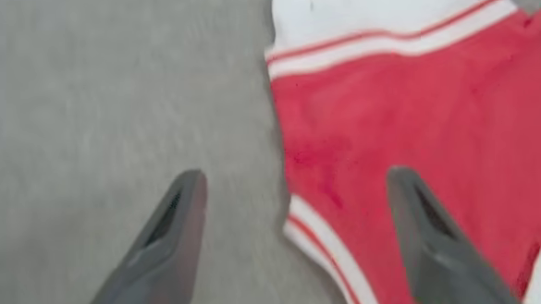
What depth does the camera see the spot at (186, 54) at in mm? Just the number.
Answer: 237
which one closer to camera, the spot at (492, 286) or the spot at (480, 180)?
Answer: spot at (492, 286)
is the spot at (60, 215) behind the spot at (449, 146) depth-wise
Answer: no
